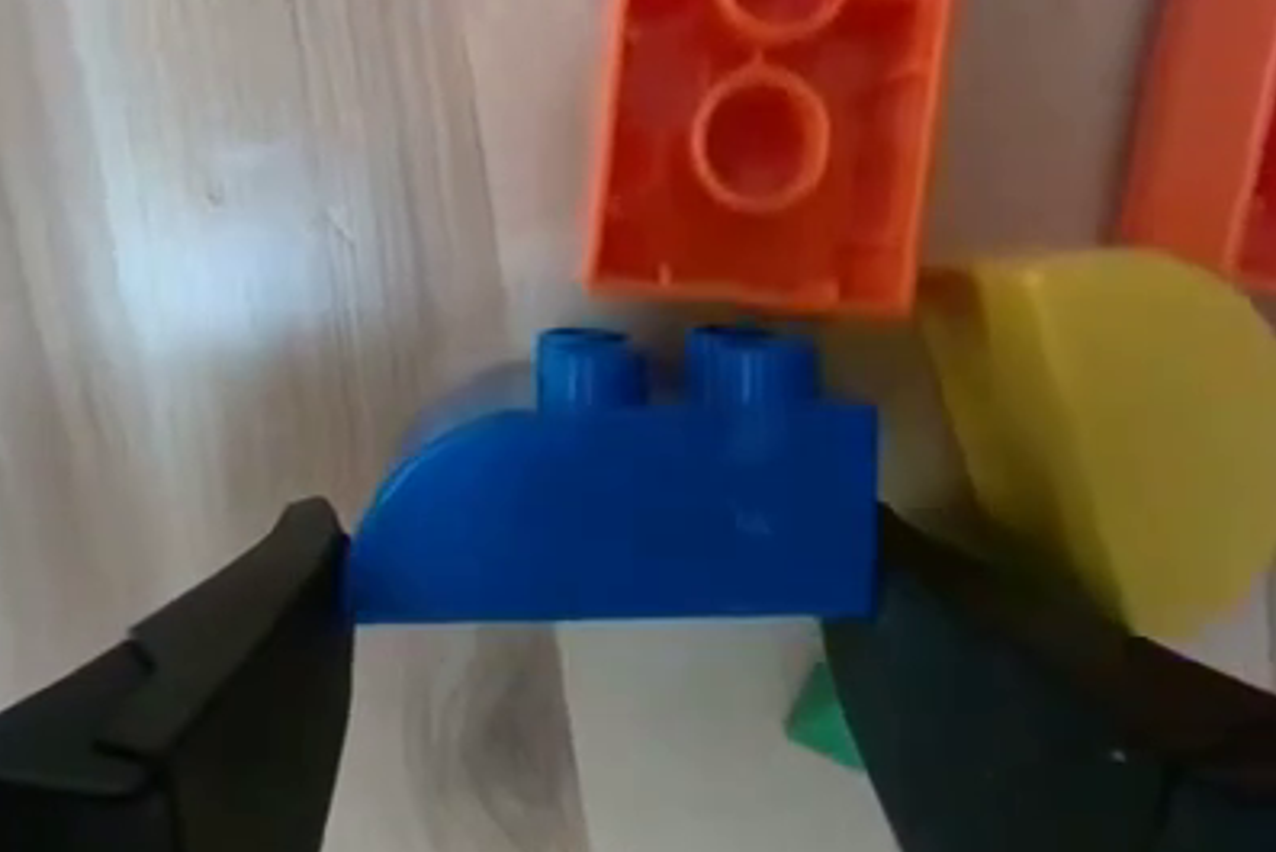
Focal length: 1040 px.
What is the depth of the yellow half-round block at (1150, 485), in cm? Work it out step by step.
Real size ≈ 3.6 cm
Endpoints: (1077, 253), (1195, 627)
Apparent size = √((1195 - 1077)² + (627 - 253)²) = 392 px
Depth = focal length · real size / apparent size = 1040 · 3.6 / 392 = 9.6 cm
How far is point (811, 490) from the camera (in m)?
0.09
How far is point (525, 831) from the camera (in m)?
0.13
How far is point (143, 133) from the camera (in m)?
0.12
